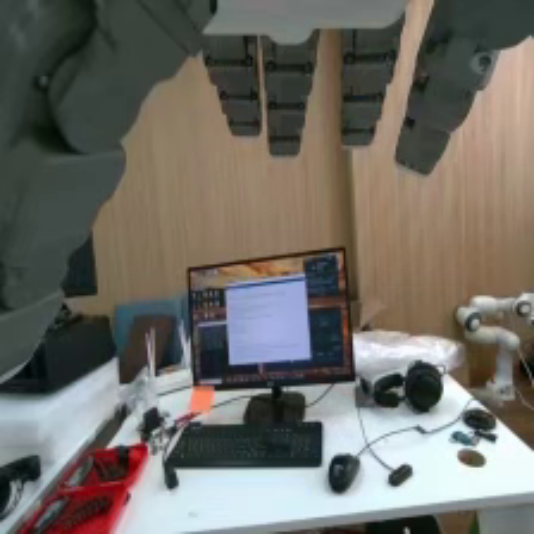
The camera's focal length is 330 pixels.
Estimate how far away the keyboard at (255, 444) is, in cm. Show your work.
True span: about 42.7 cm
Edge pixels: (174, 446), (320, 444)
Apparent span = sqrt((320 - 174)^2 + (446 - 444)^2) = 146 px
Distance from the camera = focal length * true span / apparent span = 330 * 42.7 / 146 = 96.5 cm
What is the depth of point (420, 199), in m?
2.433
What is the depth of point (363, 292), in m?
2.475
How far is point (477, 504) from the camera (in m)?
0.689
